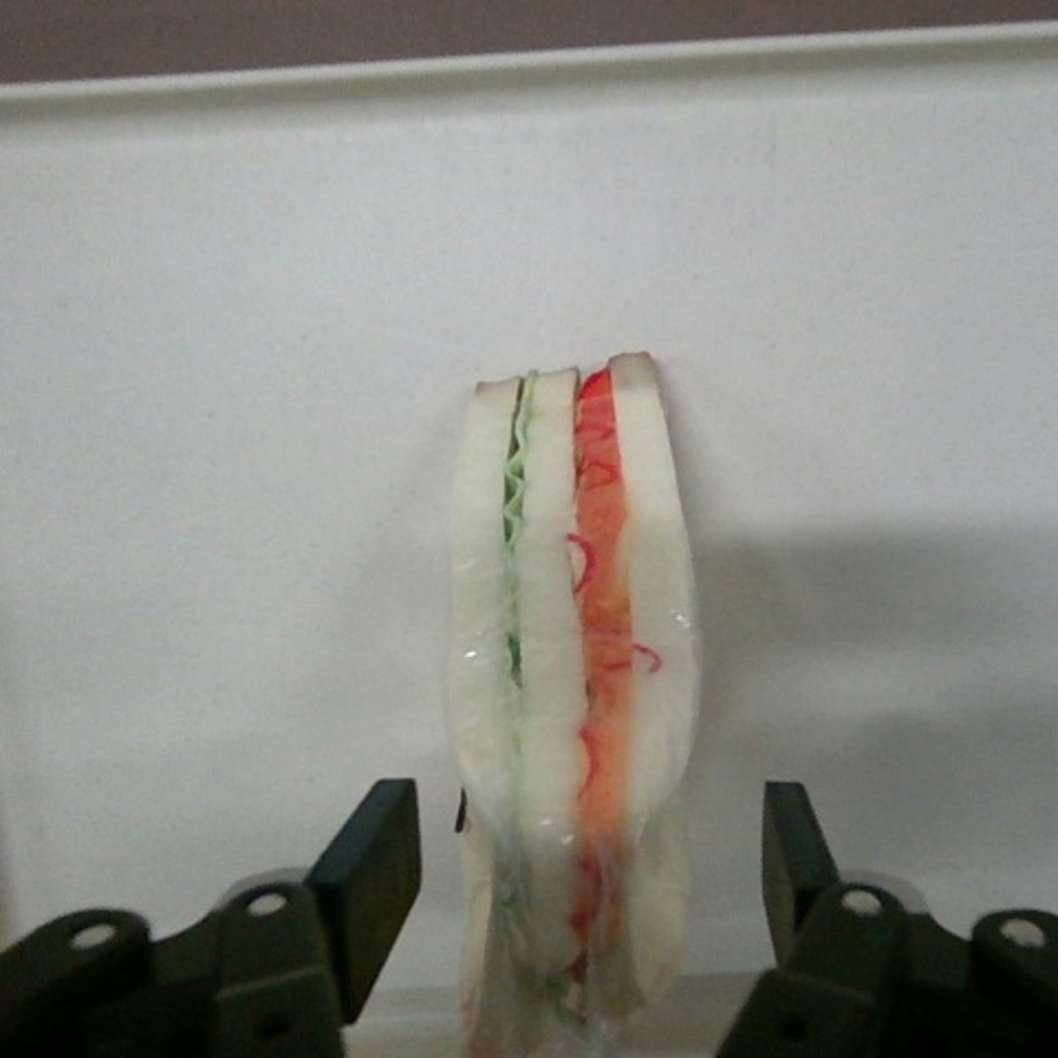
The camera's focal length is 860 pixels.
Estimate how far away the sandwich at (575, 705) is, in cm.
15.8
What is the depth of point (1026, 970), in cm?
9.7
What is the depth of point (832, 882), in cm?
11.9
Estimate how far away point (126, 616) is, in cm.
23.0
